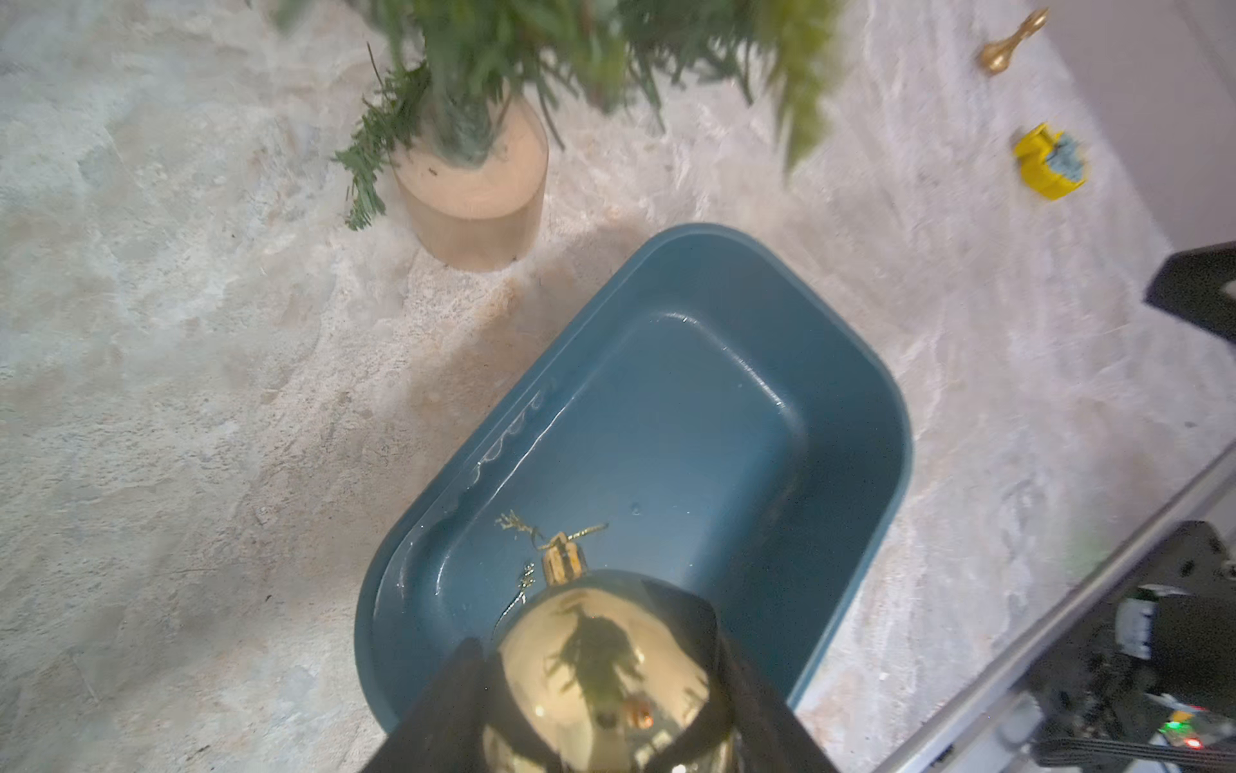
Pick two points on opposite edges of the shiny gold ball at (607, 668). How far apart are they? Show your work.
Actual size ≈ 2.9 cm
Edge pixels: (531, 725), (667, 625)
Size in pixels = sqrt((667 - 531)^2 + (725 - 625)^2) = 169 px
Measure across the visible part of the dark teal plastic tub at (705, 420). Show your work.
Actual size ≈ 16.5 cm
Edge pixels: (491, 413), (803, 690)
Size in pixels = sqrt((803 - 491)^2 + (690 - 413)^2) = 417 px
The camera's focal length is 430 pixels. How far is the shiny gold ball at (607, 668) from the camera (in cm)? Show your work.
Distance = focal length * actual size / size in pixels = 430 * 2.9 / 169 = 7.4 cm
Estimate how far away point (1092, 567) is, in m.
0.296
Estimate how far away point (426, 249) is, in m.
0.239
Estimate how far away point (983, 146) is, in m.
0.347
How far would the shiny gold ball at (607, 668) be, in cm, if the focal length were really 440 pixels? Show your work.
Distance = focal length * actual size / size in pixels = 440 * 2.9 / 169 = 7.6 cm
